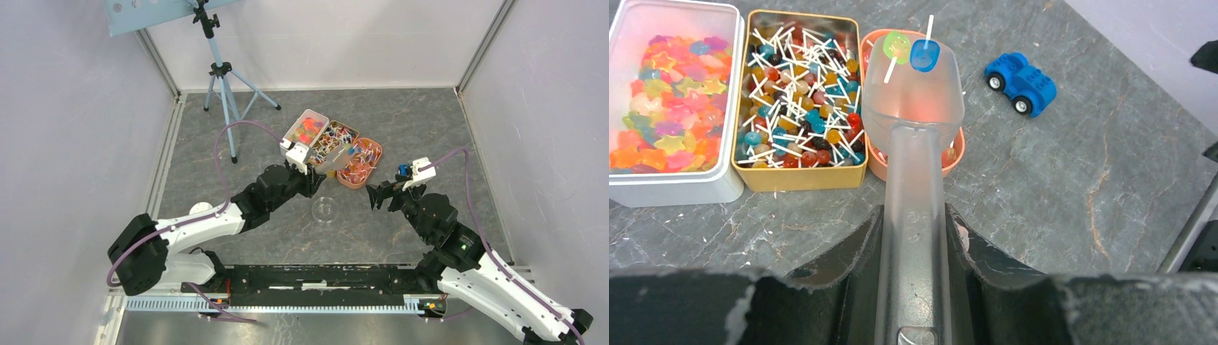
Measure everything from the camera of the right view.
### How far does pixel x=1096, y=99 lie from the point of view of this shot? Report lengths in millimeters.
About 470 mm.

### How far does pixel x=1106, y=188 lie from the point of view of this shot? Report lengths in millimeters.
About 403 mm.

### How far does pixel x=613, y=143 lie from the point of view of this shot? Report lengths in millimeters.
About 266 mm.

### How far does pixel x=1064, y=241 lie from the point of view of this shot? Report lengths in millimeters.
About 355 mm.

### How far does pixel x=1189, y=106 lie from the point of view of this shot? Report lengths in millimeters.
About 526 mm.

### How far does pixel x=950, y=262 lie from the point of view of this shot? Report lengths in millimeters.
About 97 mm.

